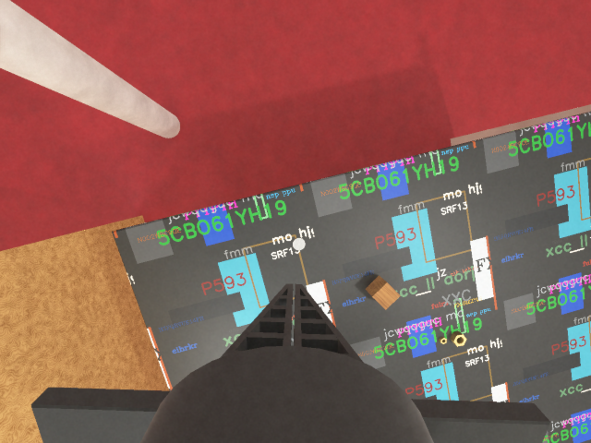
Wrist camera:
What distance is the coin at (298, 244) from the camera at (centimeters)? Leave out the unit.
40.6

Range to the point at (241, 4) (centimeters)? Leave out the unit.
95.8

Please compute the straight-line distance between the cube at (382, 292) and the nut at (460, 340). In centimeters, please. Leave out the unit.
18.2

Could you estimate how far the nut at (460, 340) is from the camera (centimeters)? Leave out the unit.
45.2

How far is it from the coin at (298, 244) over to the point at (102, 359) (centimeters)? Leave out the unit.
61.7

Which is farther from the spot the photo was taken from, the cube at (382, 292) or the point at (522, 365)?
point at (522, 365)

